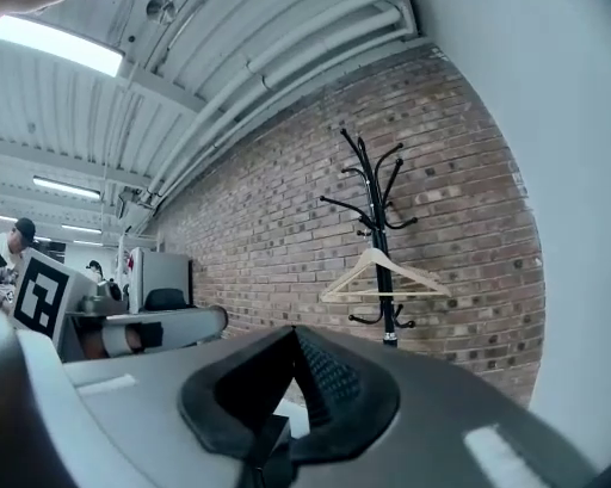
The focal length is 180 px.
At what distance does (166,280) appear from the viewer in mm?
1483

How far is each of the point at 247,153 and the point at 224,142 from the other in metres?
0.334

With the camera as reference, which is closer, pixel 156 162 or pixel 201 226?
pixel 201 226

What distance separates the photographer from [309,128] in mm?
1069

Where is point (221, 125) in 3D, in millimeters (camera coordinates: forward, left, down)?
(1267, 707, -1009)

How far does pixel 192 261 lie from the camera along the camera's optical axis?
5.914 feet

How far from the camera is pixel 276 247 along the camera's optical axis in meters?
1.131

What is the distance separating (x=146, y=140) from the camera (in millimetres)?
1569

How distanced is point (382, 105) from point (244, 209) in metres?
1.174

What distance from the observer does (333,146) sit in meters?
0.965

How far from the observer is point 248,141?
4.691 ft

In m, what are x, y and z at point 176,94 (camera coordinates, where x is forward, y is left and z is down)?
(1.059, 1.112, -1.304)

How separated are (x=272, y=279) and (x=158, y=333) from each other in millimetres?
1040

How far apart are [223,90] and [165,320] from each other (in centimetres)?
149.4

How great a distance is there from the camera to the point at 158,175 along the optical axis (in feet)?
5.799

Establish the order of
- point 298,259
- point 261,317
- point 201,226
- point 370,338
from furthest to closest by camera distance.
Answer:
point 201,226, point 261,317, point 298,259, point 370,338

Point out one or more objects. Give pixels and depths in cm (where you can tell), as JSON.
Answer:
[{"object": "rack", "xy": [378, 218], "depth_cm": 59.5}, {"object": "hanger", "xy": [382, 273]}]

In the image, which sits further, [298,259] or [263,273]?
[263,273]
